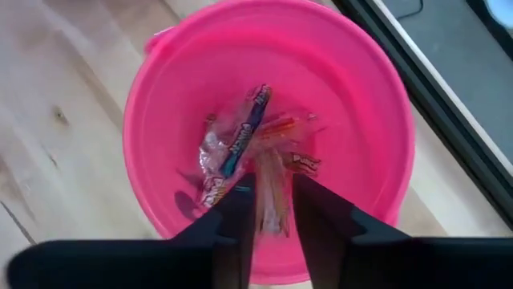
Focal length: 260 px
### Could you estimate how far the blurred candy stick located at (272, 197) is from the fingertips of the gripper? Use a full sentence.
The distance separating the blurred candy stick located at (272, 197) from the fingertips is 10.3 cm.

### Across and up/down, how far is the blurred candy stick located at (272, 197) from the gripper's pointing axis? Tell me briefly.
Shift 0.3 cm right and 5.8 cm down.

